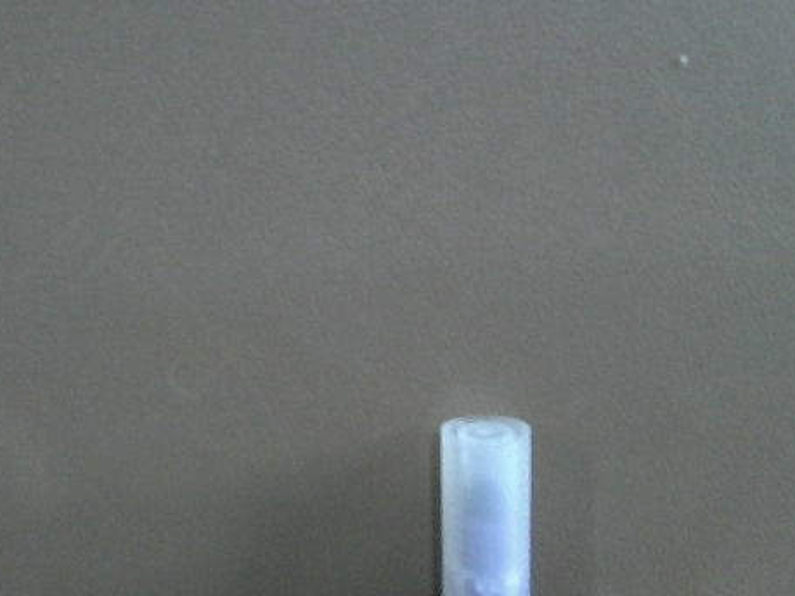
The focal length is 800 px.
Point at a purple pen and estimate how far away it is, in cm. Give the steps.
Position in the image: (484, 447)
Edges: (441, 561), (530, 561)
Size in pixels = 530 - 441 = 89 px
Actual size ≈ 1.5 cm
Depth = focal length · actual size / size in pixels = 800 · 1.5 / 89 = 13.5 cm
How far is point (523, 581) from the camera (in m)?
0.14
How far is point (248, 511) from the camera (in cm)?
14.9
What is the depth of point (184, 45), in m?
0.14
